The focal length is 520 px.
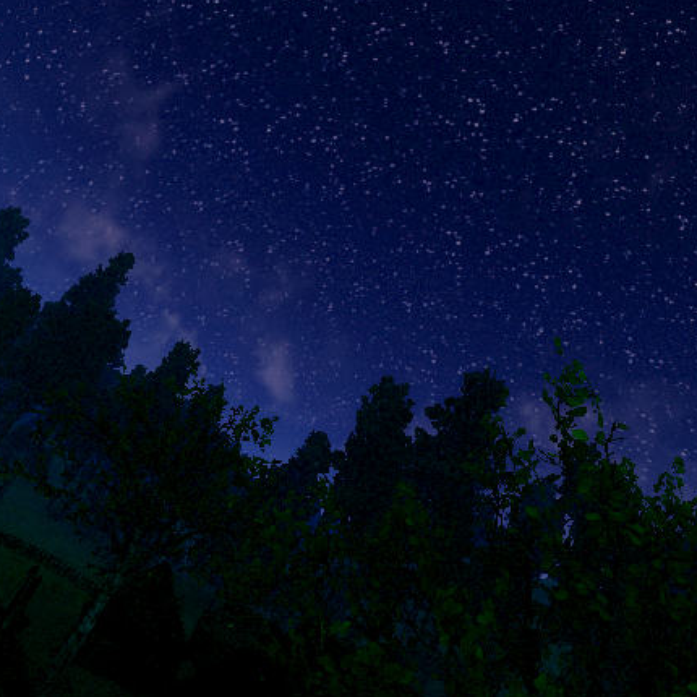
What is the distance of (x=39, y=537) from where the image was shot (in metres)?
77.0

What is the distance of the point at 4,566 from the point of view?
4820 cm

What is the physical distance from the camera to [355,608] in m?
6.02

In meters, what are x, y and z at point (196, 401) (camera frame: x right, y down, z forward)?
(-8.27, 2.78, 28.04)

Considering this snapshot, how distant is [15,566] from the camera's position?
50698mm

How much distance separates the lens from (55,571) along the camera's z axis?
57422 millimetres

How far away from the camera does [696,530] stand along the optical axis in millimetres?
5401

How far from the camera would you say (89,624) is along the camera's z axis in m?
24.2

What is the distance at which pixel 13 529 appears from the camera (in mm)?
72633

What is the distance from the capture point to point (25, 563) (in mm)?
52870
